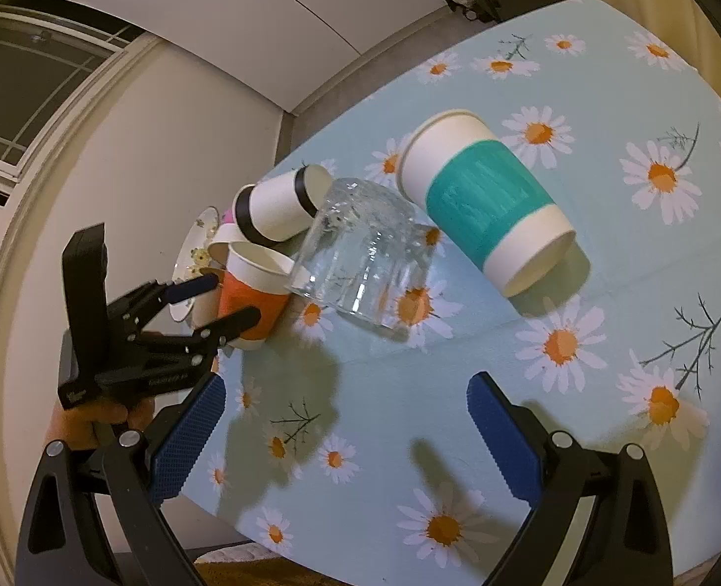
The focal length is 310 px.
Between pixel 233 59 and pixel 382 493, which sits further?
pixel 233 59

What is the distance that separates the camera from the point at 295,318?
11.47 inches

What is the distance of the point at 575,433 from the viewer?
0.120 meters

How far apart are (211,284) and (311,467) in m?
0.195

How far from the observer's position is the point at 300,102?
1.350 meters

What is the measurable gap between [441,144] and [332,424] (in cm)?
21.2

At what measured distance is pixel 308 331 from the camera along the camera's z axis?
0.275 meters

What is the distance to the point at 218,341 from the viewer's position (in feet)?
0.633

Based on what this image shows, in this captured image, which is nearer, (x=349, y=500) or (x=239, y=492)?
(x=349, y=500)

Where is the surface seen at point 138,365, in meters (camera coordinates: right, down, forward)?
(-0.141, 0.046, 0.152)

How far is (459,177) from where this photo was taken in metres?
0.138

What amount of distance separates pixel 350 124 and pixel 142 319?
0.305m

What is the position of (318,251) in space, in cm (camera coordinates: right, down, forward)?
(-2.7, -2.7, 19.4)

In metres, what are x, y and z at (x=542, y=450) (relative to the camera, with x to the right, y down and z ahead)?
(0.051, 0.043, 0.064)

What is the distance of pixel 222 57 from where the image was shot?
3.277 feet

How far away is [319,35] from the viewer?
3.258 ft

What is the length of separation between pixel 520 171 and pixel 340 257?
12.2 cm

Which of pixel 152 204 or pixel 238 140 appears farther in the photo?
pixel 238 140

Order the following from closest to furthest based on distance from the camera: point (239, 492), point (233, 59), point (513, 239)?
point (513, 239) < point (239, 492) < point (233, 59)

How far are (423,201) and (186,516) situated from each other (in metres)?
0.907

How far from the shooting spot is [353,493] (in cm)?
19.6

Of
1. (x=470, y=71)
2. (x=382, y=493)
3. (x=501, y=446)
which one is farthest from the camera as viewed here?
(x=470, y=71)

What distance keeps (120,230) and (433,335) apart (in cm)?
86.6
